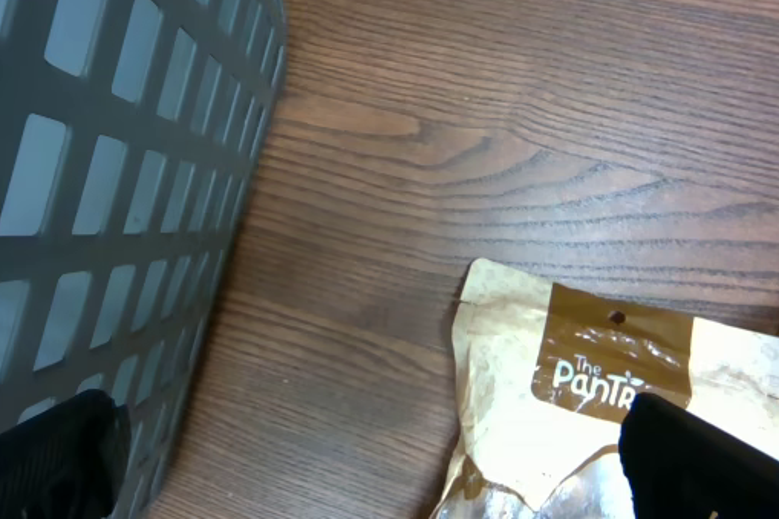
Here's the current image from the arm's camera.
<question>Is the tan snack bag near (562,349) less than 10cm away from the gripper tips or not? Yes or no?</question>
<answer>No.</answer>
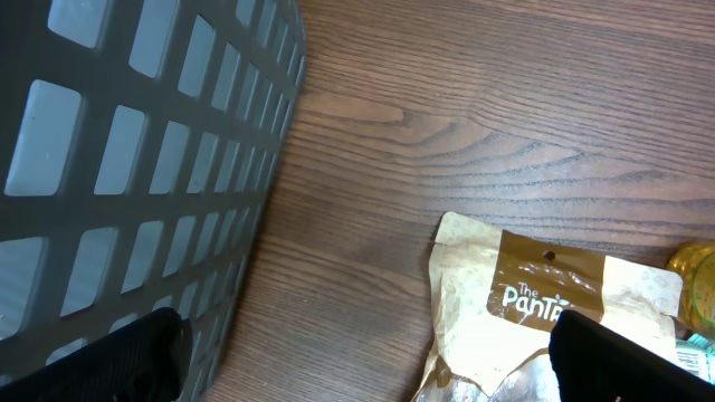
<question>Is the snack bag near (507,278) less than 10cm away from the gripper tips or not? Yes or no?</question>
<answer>No.</answer>
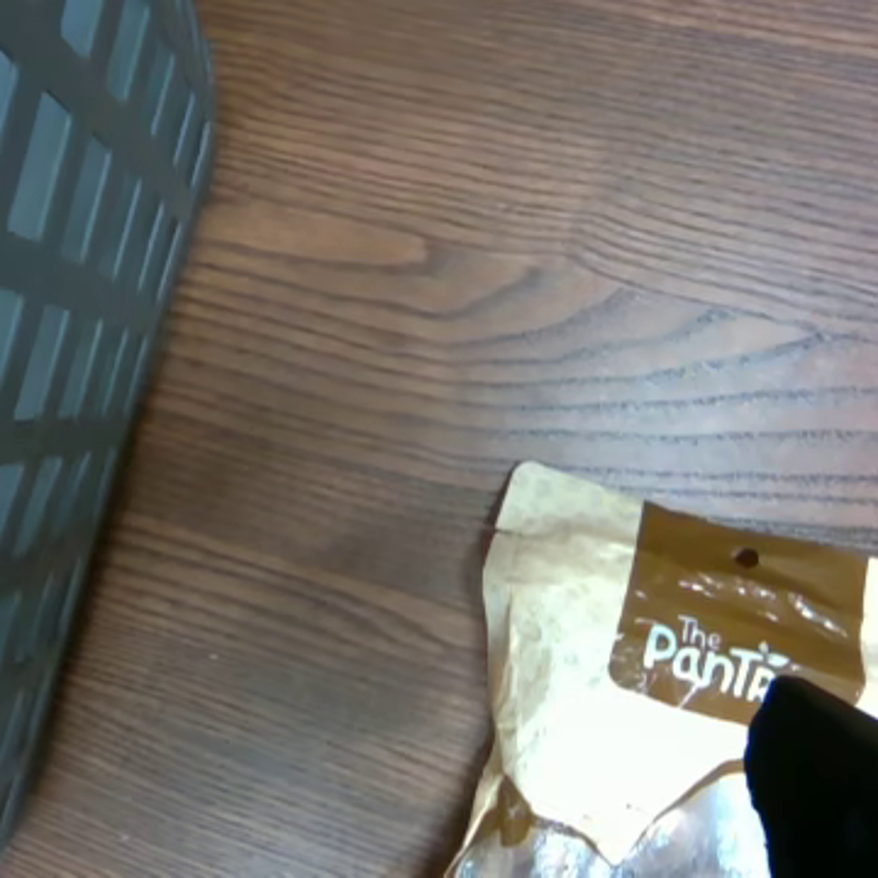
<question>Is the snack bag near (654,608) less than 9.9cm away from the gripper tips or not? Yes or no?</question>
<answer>No.</answer>
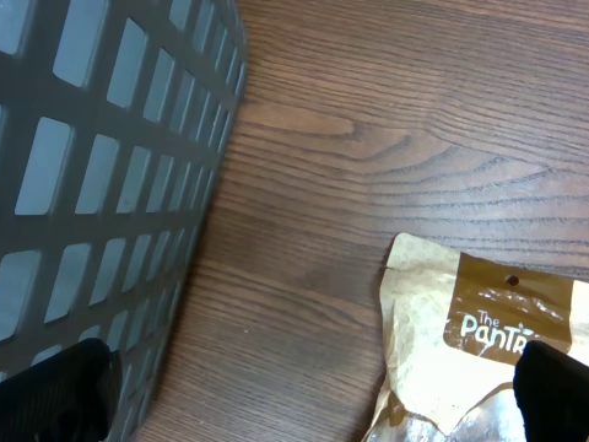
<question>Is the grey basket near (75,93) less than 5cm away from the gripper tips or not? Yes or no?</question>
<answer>No.</answer>
